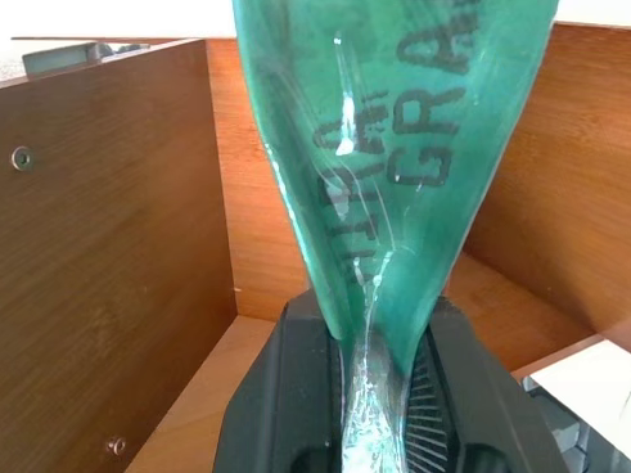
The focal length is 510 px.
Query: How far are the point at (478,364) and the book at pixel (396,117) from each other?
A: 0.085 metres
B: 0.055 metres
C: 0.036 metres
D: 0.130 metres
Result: C
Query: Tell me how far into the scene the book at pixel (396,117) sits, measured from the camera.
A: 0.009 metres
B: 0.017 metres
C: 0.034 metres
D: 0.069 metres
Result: D
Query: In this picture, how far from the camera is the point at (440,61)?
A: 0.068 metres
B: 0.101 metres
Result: A
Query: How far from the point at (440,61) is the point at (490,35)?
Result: 0.007 metres
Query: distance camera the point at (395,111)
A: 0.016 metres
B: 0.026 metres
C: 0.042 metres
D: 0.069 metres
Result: D
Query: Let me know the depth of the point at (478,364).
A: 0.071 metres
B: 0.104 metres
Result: A
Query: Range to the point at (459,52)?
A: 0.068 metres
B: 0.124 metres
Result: A
